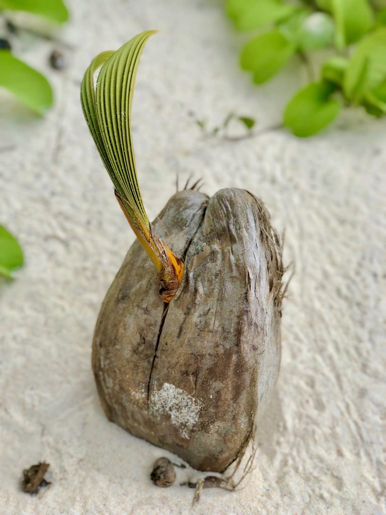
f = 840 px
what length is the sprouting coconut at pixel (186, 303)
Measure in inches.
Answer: Probably 14.4 in.
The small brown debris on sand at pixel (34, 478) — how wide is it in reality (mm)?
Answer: Just about 24 mm.
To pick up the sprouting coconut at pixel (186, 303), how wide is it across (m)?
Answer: Around 0.157 m, I'd say.
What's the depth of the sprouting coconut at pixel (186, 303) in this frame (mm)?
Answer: Close to 695 mm.
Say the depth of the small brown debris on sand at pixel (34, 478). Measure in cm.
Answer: That's 74.3 cm.
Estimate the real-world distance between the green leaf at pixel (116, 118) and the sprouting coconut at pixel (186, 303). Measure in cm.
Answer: Somewhere around 16.7 cm.
